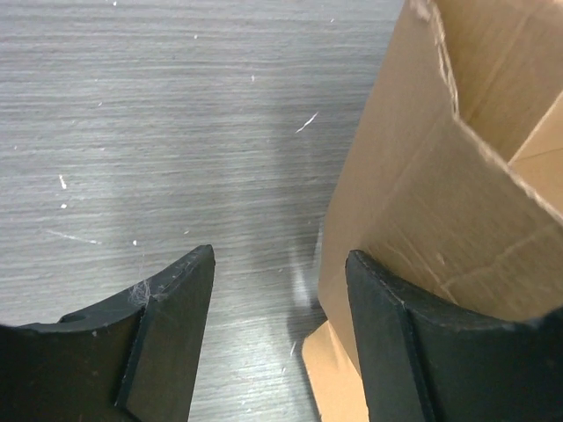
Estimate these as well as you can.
[request] Verify: the point at x=497, y=244 has smaller depth from the camera than the point at x=330, y=24.
[reply] yep
[request] How much distance separates the camera from the point at x=25, y=126? [centimeters] A rough figure will do. Leave out the unit.
[reply] 24
[request] Along the viewing direction, how far away is the point at x=10, y=98? [centimeters] A rough figure will do. Leave out the unit.
[reply] 25
